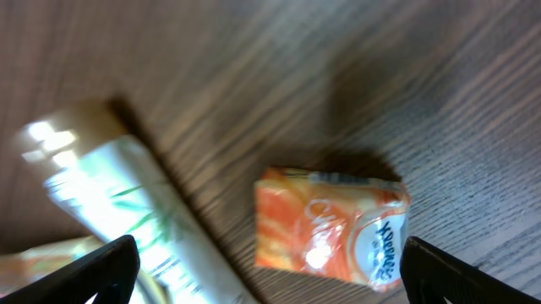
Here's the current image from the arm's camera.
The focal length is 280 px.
Shifting the pale tube which way, right or left in the camera view, would widen the horizontal gap between it and the small orange packet near (330, 228)? -> left
Is a left pan the correct fix for the pale tube being off-centre? -> yes
